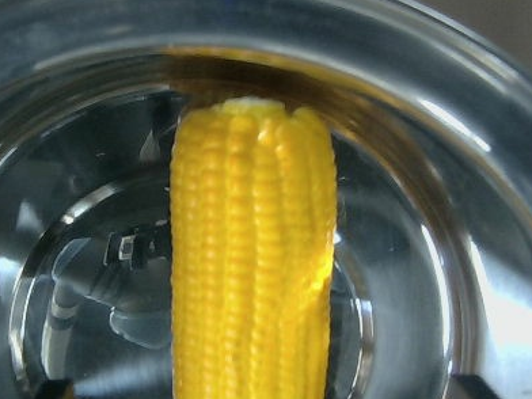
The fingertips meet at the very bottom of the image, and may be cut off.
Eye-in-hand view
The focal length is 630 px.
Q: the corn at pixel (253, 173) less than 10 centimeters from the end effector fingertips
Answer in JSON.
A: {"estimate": true}
